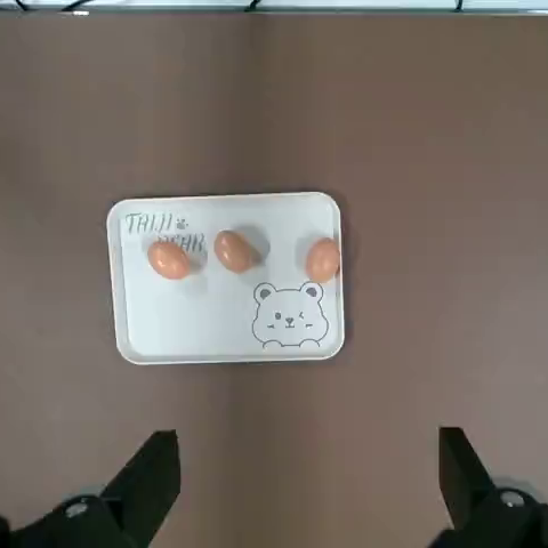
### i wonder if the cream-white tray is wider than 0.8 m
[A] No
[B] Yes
[A] No

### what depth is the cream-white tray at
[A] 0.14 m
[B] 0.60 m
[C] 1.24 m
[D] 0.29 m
[B] 0.60 m

